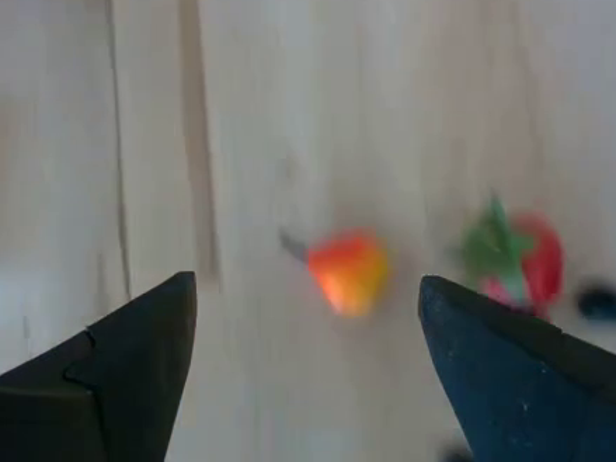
Prompt: If a divider is placed between the small orange fruit near (348,268) and the strawberry near (512,260), on which side of it in the image does the small orange fruit near (348,268) end up, right or left? Format: JSON
Response: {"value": "left"}

Prompt: Which direction, as seen by the camera, would carry the small orange fruit near (348,268) away from the strawberry near (512,260) rather than toward it: left or right? Format: JSON
Response: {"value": "left"}

